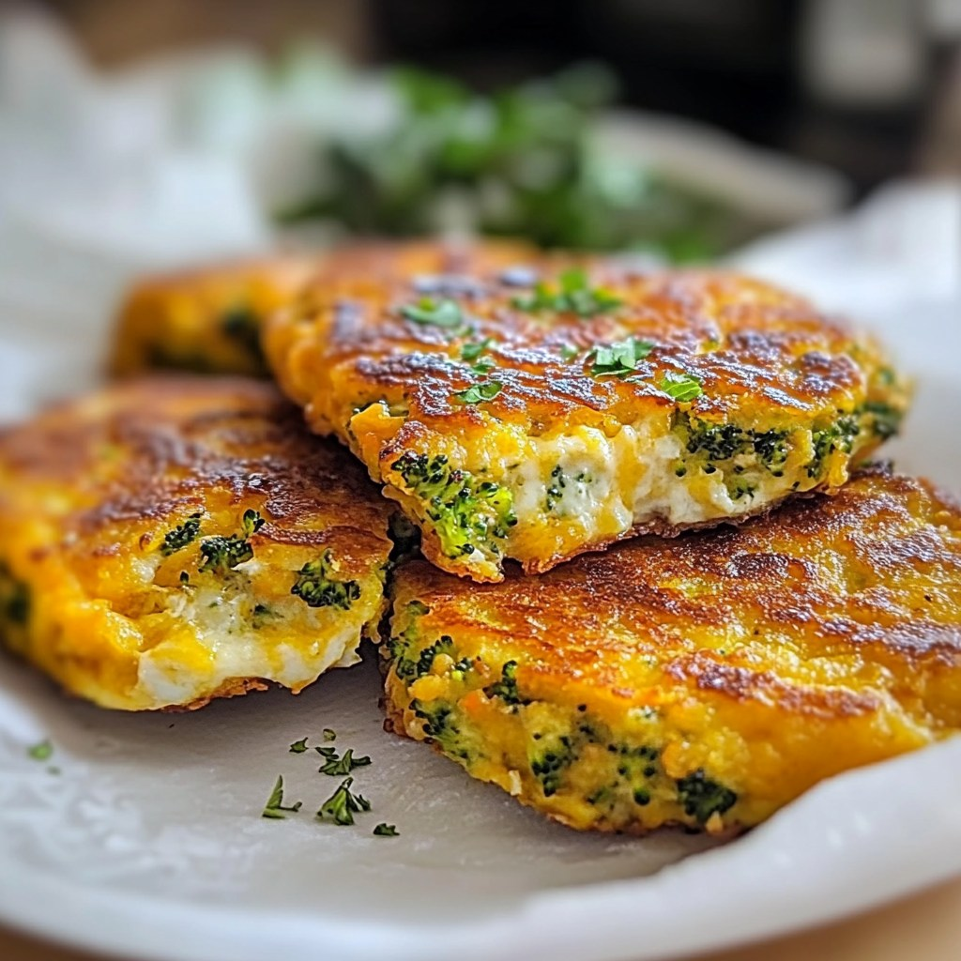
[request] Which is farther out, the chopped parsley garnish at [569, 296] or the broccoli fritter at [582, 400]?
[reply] The chopped parsley garnish.
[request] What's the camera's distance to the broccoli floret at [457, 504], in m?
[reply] 0.223 meters.
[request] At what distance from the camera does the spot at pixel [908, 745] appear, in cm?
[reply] 20.7 centimeters.
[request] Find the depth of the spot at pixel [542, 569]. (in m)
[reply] 0.227 meters.
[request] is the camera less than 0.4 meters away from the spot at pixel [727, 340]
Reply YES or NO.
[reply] YES.
